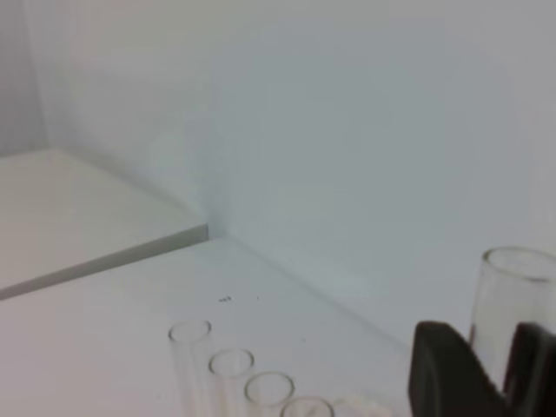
Q1. If you stretched a string from point (178, 114) straight to point (520, 42), how long would it be?
A1. 456 millimetres

Q2. When you look at this photo, can you tell me which of the two, point (178, 114) or point (151, 194), is positioned farther away from the camera that took it?
A2. Point (151, 194)

Q3. How far is point (520, 42) from where the picture was taken?
A3. 282 millimetres

